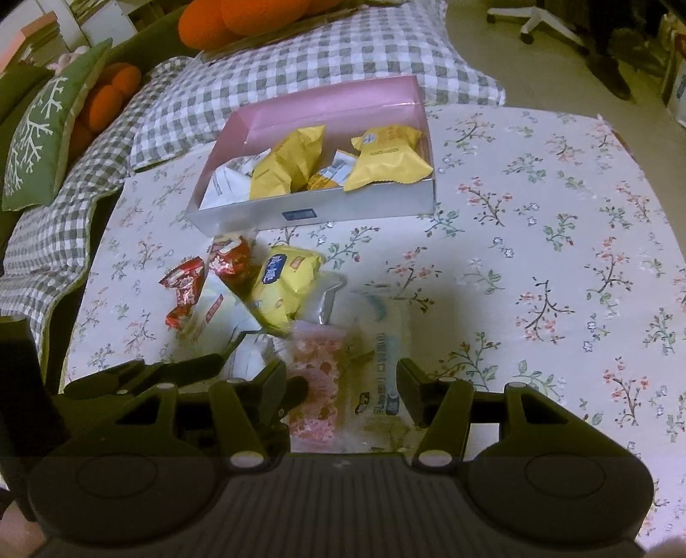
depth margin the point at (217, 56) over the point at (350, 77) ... 8.8 cm
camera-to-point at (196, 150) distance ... 43.2 cm
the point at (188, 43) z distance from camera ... 39.5 cm
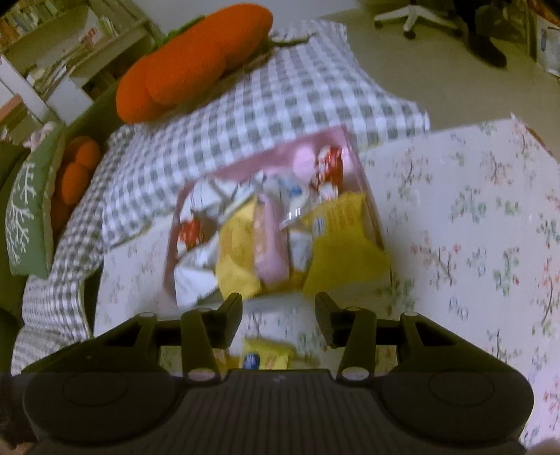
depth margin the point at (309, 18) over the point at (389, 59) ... 46.7 cm
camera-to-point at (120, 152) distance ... 57.0 cm
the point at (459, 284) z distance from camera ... 19.6 cm
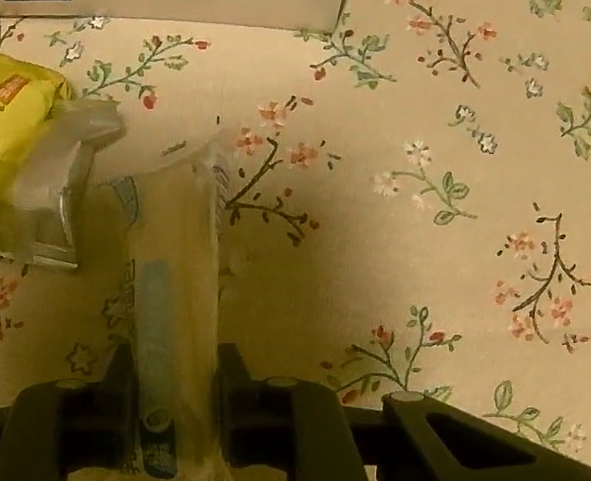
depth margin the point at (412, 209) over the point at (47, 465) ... 14.0 cm
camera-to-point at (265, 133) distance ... 20.6 cm
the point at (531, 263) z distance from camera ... 20.6 cm
